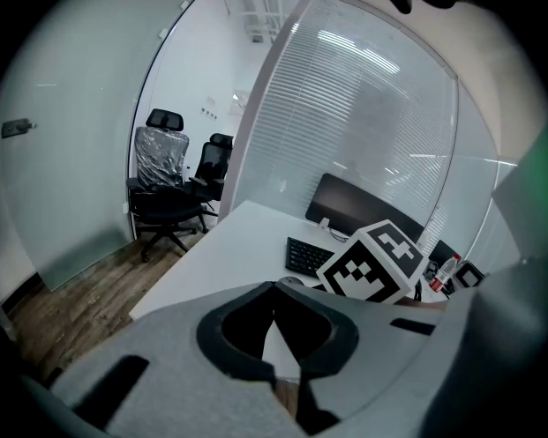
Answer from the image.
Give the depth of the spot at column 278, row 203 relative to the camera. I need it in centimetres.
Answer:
65.9 centimetres or so.
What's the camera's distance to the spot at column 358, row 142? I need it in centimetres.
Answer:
I'd say 52.6 centimetres.
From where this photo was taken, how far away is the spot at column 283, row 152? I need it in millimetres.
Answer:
581 millimetres, roughly.
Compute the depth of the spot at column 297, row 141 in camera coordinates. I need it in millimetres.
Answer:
Close to 559 millimetres.
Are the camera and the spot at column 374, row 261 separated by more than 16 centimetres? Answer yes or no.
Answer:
No.
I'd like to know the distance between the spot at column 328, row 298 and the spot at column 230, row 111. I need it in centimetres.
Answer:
Looks like 335.1 centimetres.
